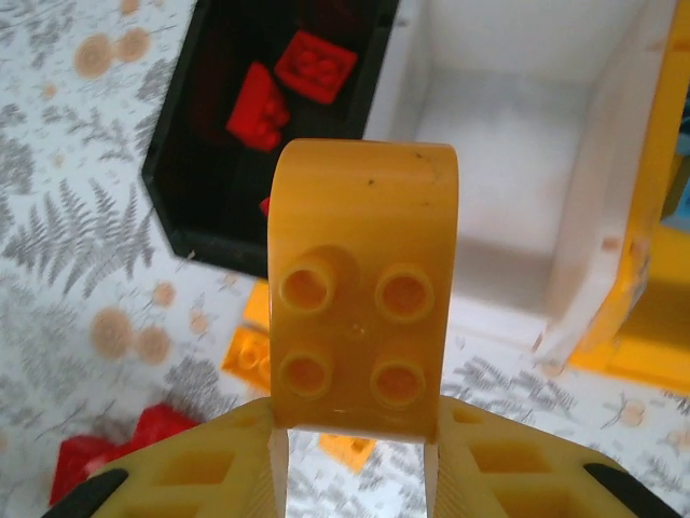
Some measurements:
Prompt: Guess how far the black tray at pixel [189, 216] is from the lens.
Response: 27 cm

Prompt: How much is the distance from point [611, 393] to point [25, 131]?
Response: 50 cm

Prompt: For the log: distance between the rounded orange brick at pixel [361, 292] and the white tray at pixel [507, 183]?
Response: 22 cm

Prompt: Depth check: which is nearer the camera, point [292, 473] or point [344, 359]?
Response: point [344, 359]

